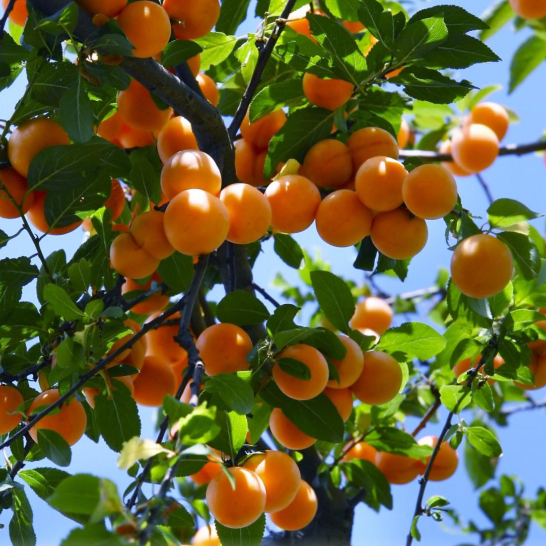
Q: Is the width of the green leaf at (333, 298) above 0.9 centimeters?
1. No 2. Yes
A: 2.
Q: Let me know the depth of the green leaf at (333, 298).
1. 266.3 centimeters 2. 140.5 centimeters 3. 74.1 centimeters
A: 3.
